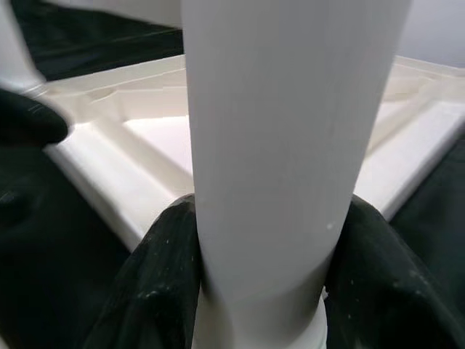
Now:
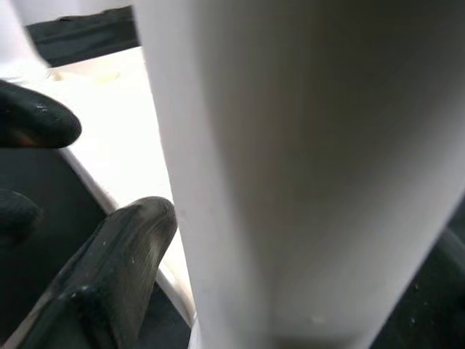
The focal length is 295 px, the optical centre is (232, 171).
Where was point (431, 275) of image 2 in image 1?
on the gripper
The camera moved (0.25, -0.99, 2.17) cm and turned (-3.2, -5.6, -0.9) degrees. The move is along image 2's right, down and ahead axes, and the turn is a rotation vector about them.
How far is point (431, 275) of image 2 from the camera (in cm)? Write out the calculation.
In image 1: it moves with the camera, so can't triangulate
Estimated depth ≈ 6.2 cm
